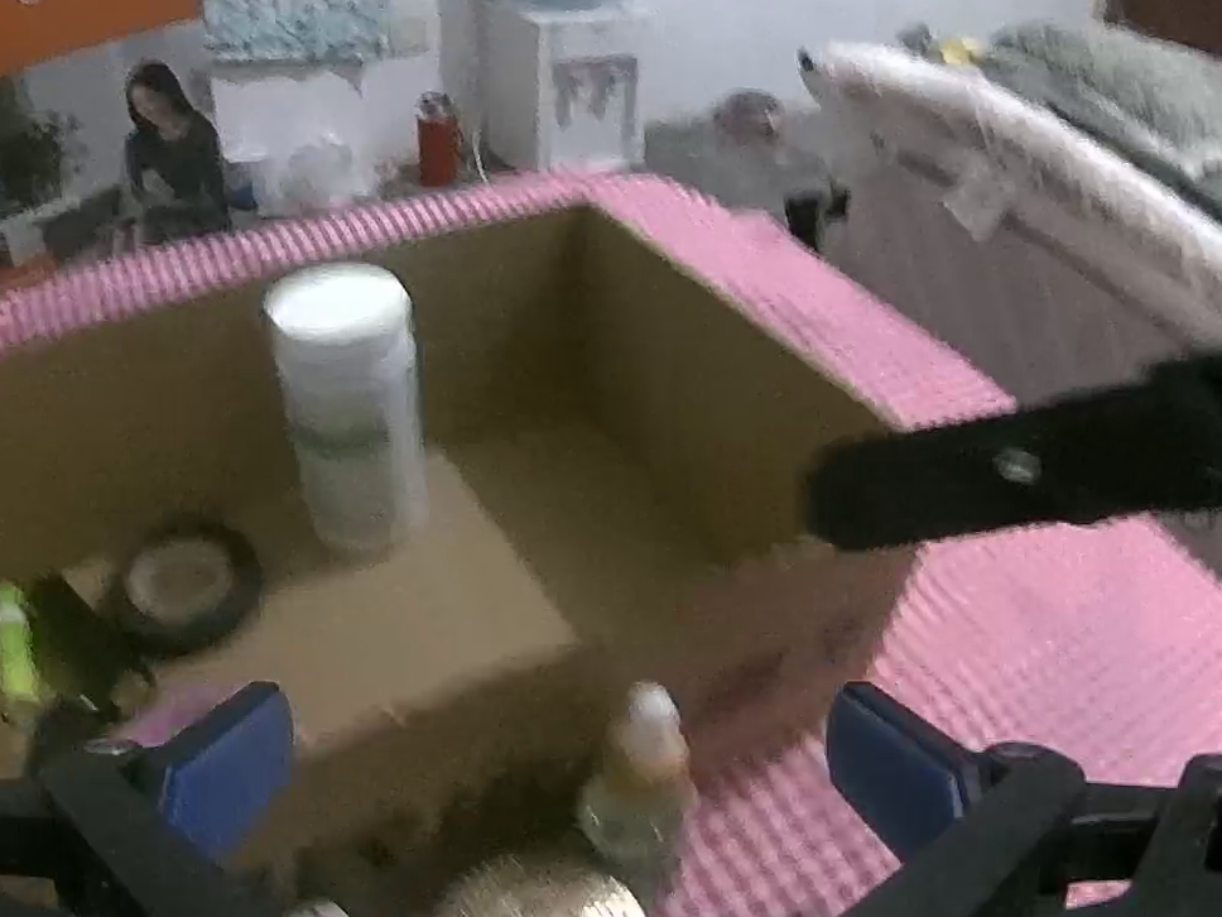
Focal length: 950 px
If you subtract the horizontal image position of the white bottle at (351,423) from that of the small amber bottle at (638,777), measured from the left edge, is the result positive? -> Yes
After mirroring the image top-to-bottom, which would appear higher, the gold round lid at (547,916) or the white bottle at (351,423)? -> The gold round lid
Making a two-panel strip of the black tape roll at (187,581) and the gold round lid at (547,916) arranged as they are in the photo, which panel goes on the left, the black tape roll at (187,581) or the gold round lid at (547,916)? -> The black tape roll
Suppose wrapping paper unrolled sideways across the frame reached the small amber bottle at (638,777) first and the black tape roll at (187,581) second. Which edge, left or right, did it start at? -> Right
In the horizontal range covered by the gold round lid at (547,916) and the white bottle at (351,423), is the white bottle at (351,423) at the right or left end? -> Left
